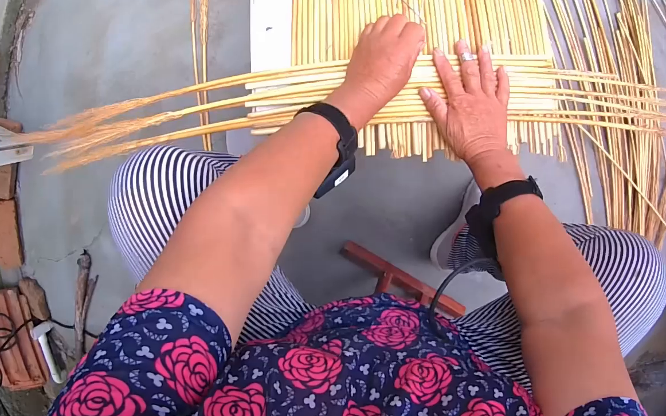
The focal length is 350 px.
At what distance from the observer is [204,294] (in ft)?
0.673

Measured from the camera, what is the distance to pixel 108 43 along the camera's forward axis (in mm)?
688

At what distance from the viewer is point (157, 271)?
8.54 inches

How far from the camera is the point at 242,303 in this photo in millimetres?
248

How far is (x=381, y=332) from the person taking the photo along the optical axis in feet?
0.969

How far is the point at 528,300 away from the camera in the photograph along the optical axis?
0.277 m

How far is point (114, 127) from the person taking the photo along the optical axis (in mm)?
464

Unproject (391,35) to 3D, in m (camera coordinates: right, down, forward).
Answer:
(0.066, -0.203, 0.374)

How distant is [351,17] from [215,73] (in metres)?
0.379

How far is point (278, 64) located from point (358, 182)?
342 mm

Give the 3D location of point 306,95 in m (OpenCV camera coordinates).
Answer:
(-0.036, -0.147, 0.446)

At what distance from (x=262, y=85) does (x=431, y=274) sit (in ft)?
1.741

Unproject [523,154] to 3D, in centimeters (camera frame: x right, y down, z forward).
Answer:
(43.5, -12.5, 71.9)

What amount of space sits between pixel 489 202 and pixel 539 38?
28.2cm

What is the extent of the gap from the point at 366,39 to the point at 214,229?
295 millimetres

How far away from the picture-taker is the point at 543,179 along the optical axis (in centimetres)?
71.2

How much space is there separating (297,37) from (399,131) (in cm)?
18.9

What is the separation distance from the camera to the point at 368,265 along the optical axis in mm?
729
